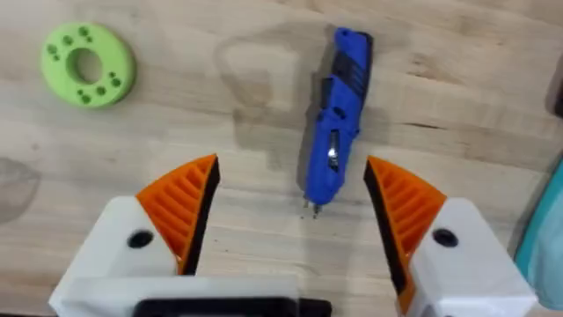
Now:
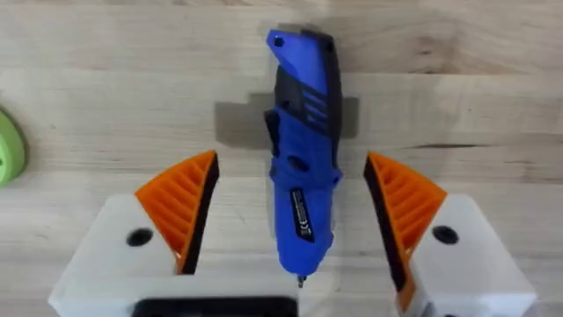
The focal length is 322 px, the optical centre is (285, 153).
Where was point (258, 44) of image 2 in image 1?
[322, 38]
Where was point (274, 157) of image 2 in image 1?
[321, 107]
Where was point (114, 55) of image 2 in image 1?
[225, 25]
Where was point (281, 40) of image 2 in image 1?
[346, 32]
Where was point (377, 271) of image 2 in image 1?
[365, 216]
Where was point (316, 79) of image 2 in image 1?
[362, 61]
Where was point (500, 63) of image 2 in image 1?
[456, 77]
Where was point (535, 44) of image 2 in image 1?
[475, 69]
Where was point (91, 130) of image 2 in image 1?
[189, 75]
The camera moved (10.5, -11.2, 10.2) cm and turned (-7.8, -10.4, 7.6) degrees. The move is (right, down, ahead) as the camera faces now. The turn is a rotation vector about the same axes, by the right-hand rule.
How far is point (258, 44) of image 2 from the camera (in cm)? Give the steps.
Match in image 1: (322, 38)
Lens distortion: small
Corrected for the turn = (322, 38) rotated by (7.8, 10.4, -7.6) degrees = (367, -28)
Shift in x = 367 - 258 = 109 px
Pixels from centre = 367 - 285 = 82 px
Depth = (focal length * move right - pixels from centre * move ahead) / shift = (322 * 10.5 - 82 * 10.2) / 109 = (3381 - 836.4) / 109 = 2544.6 / 109 = 23.3 cm
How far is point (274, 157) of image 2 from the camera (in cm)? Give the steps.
Match in image 1: (321, 107)
Lens distortion: small
Corrected for the turn = (321, 107) rotated by (7.8, 10.4, -7.6) degrees = (374, 50)
Shift in y = 50 - 157 = -107 px
Pixels from centre = 50 - 153 = -103 px
Depth = (focal length * move down - pixels from centre * move ahead) / shift = (322 * (-11.2) - (-103) * 10.2) / (-107) = (-3606.4 - (-1050.6)) / (-107) = -2555.8 / (-107) = 23.9 cm
